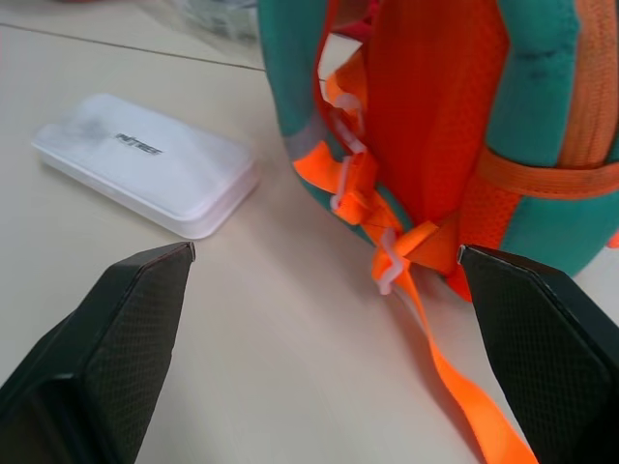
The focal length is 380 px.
Measured from the camera, the spot at x=273, y=217 is 23.1 cm away.
A string stretched from the spot at x=273, y=217 to the spot at x=402, y=428 would measure 13.1 cm.
In camera coordinates, the spot at x=149, y=207 has a depth of 21.2 cm.
